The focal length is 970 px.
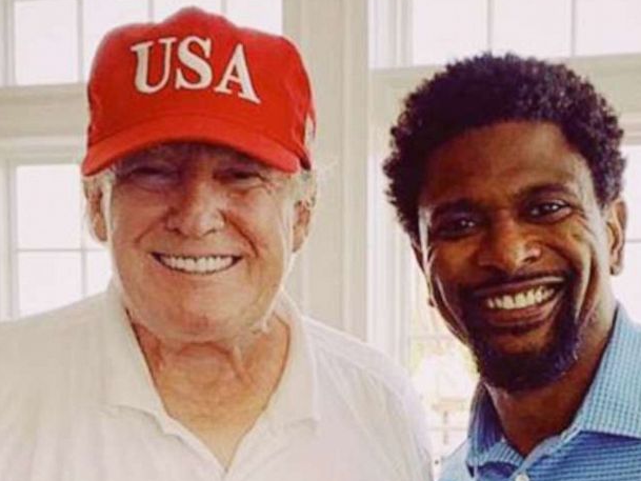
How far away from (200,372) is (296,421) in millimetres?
147

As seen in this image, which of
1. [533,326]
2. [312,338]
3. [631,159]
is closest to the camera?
[533,326]

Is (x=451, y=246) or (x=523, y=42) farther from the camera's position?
(x=523, y=42)

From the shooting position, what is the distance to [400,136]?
140 centimetres

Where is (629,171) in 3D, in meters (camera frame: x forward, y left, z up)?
(3.14, -1.01, 0.23)

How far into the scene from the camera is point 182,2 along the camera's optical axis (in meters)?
3.70

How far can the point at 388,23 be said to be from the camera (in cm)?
332

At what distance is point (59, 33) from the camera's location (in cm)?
384

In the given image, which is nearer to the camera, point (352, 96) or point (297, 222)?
point (297, 222)

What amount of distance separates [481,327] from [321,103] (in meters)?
1.99

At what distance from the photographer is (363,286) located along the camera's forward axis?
3134 millimetres

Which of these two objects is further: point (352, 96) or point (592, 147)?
point (352, 96)

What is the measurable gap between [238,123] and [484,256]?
1.17ft

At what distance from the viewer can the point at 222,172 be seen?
1275 mm

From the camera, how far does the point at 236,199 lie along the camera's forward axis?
128 centimetres

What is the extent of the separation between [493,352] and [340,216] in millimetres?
1872

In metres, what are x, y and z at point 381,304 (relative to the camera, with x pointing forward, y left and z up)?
(3.26, -0.21, -0.22)

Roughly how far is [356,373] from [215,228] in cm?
35

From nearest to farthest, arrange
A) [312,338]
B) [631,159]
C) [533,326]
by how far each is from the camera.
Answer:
[533,326]
[312,338]
[631,159]

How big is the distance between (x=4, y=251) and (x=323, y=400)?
2776 mm

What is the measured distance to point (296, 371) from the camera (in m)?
1.37

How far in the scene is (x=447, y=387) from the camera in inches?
131

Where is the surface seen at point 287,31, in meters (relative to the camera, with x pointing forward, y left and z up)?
(3.25, 0.11, 0.69)
